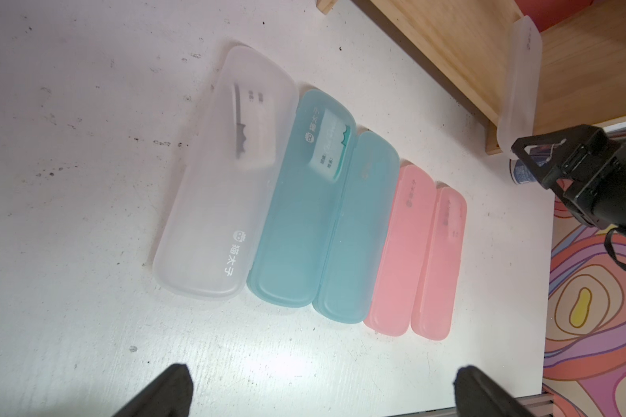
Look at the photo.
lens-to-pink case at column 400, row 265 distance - 0.364 meters
